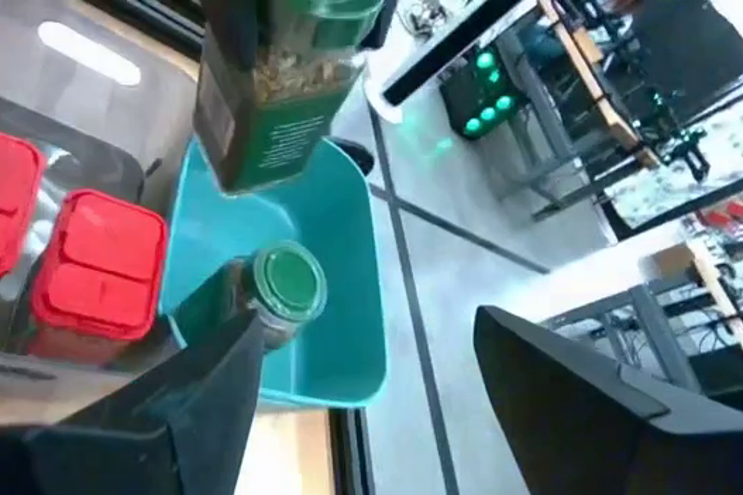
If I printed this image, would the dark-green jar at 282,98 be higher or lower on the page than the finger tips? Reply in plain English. The dark-green jar at 282,98 is higher in the image.
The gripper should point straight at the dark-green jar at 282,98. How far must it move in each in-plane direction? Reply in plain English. Shift 2.3 cm left and 5.1 cm up.
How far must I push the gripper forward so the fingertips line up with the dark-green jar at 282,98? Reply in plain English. 4.9 cm forward.
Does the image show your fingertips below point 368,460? No.
